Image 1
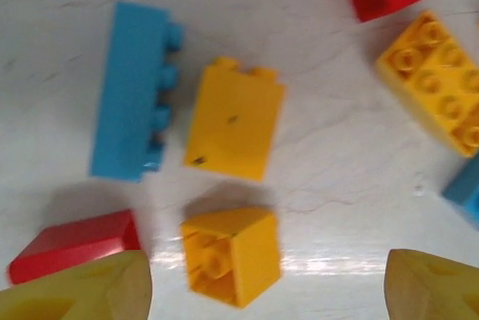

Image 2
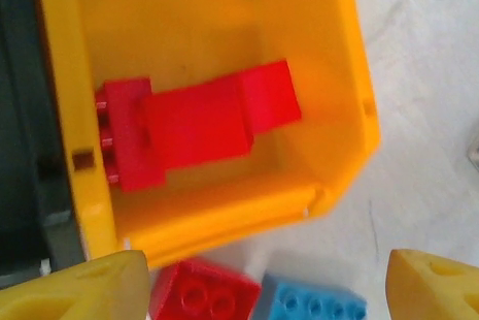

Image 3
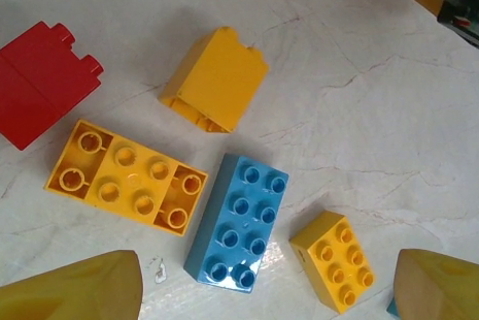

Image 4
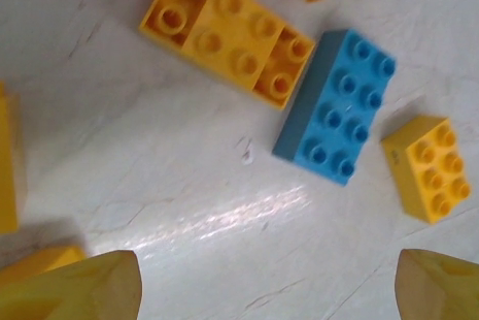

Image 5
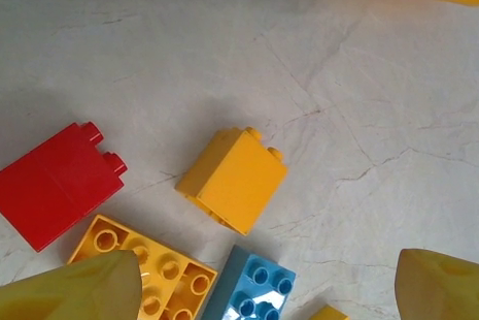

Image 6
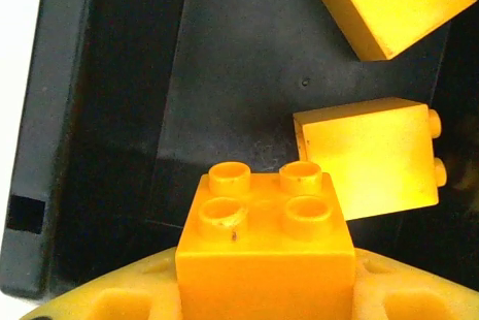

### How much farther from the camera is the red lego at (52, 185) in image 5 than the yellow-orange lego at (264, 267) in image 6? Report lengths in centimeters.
7.9 cm

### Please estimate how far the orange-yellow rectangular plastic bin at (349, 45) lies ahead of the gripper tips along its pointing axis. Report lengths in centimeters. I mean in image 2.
10.1 cm

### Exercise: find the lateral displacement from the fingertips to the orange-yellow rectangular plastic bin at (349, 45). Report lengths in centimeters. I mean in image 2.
3.6 cm right

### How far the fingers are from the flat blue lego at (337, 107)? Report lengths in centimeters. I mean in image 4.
9.6 cm

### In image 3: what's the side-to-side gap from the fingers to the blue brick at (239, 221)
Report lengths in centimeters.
1.3 cm left

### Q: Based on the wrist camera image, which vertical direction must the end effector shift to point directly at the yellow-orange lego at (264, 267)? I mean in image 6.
up

